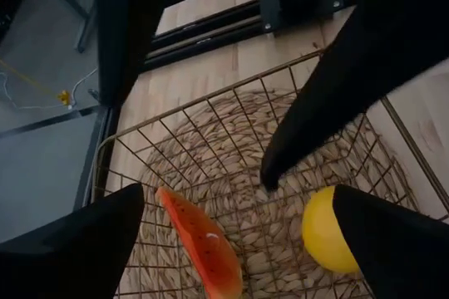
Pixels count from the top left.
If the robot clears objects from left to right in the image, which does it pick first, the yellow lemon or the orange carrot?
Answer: the orange carrot
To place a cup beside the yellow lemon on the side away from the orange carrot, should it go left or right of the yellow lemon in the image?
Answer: right
